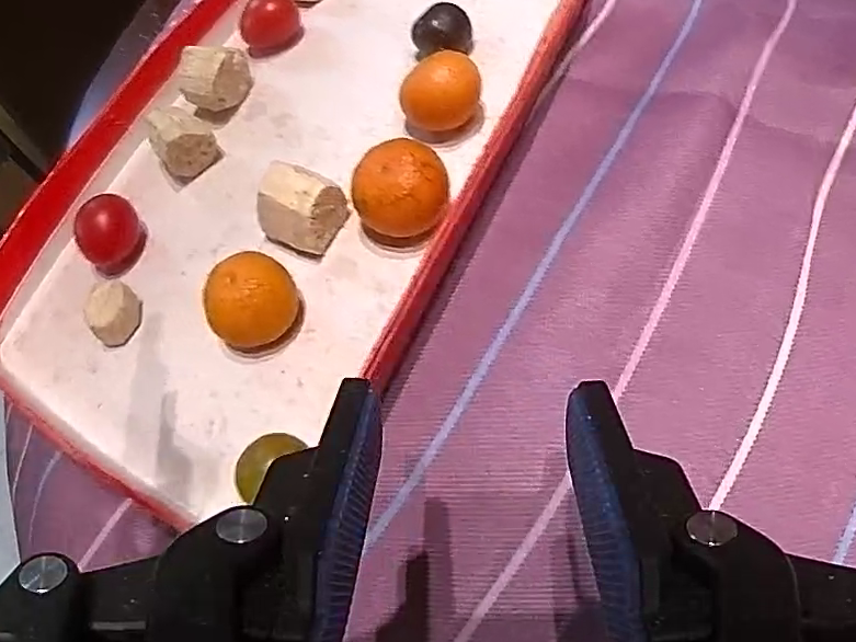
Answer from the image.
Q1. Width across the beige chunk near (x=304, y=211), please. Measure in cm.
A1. 3.4 cm

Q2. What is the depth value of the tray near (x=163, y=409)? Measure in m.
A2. 0.227 m

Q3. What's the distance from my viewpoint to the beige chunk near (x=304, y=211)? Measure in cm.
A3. 23.8 cm

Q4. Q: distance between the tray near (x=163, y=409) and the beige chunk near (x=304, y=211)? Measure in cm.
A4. 9.2 cm

